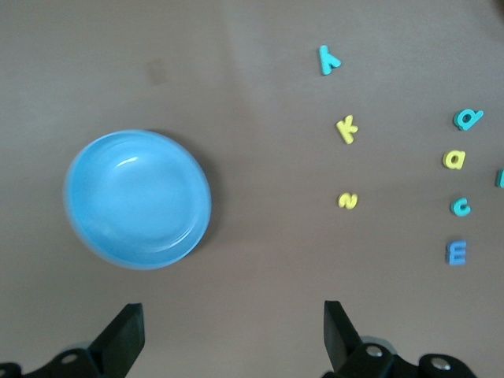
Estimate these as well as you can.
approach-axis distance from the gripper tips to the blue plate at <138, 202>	277mm
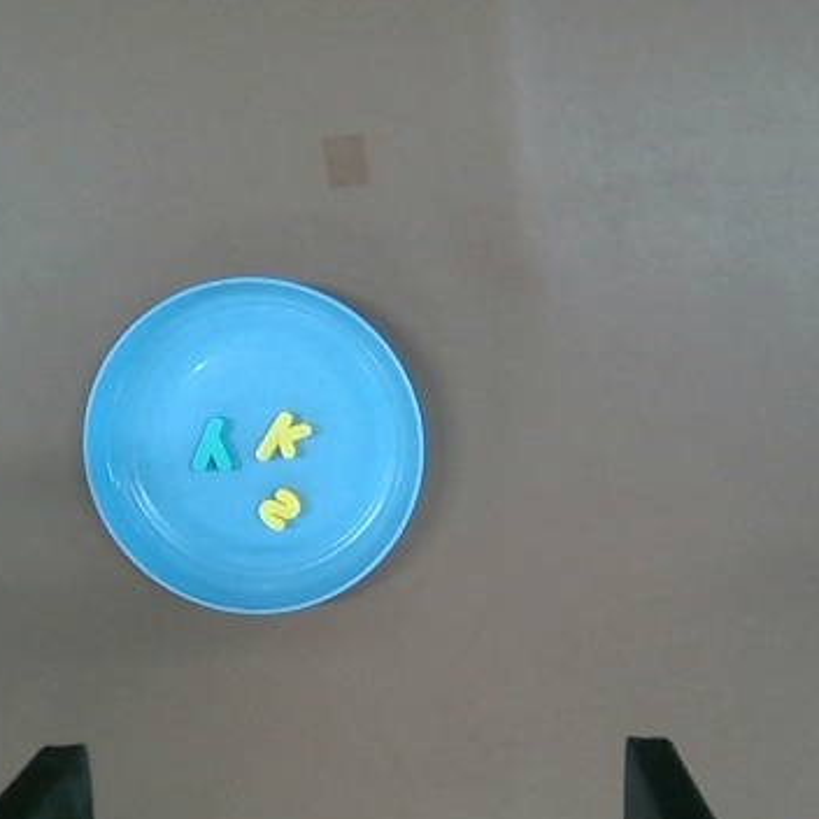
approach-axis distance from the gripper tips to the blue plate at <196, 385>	378mm
